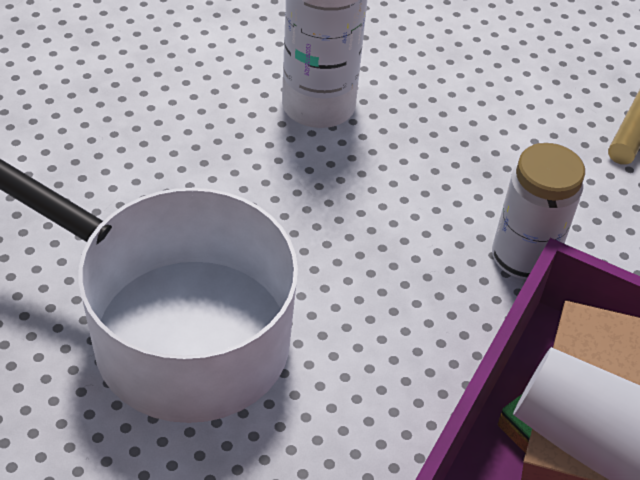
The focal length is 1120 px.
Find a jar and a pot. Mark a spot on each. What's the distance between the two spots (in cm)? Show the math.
Jar: pixel (537, 206), depth ≈ 92.7 cm
Pot: pixel (180, 296), depth ≈ 96.8 cm
Offset in the image plane ≈ 31.1 cm
Depth offset = 96.8 - 92.7 = 4.1 cm
Total distance = √(offset in the image plane² + depth offset²) = √(31.1² + 4.1²) = 31.4 cm
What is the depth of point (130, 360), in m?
0.838
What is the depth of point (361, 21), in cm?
103.8
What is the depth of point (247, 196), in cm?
105.2
